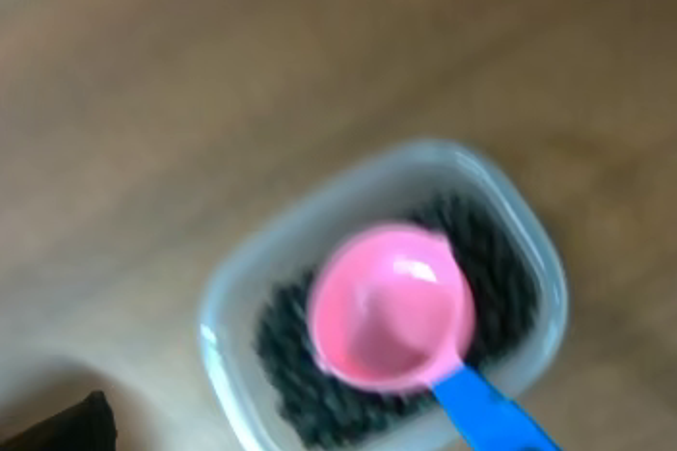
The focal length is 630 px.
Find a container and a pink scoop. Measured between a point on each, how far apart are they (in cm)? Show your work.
Container: at (427, 168), depth: about 28.6 cm
Pink scoop: at (392, 313), depth: about 29.2 cm
Gap in the image plane: about 6.9 cm
Depth gap = 29.2 - 28.6 = 0.6 cm
Straight-line distance = sqrt(gap in the image plane^2 + depth gap^2) = sqrt(6.9^2 + 0.6^2) = 6.9 cm
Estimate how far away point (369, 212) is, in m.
0.307
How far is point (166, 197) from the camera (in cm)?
39.7
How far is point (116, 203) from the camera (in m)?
0.406
